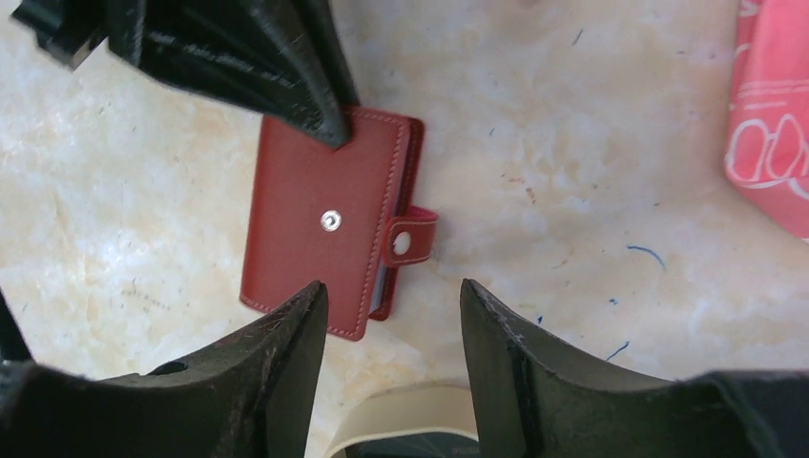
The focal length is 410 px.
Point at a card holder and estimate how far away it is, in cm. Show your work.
Location: (338, 229)
Edges: (329, 329), (358, 107)
Size in pixels = √((358 - 329)² + (329 - 107)²) = 224 px
Actual size ≈ 10.2 cm
Depth = focal length × actual size / size in pixels = 410 × 10.2 / 224 = 18.7 cm
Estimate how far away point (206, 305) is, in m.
0.235
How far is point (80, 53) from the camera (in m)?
0.125
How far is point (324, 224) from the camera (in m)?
0.188
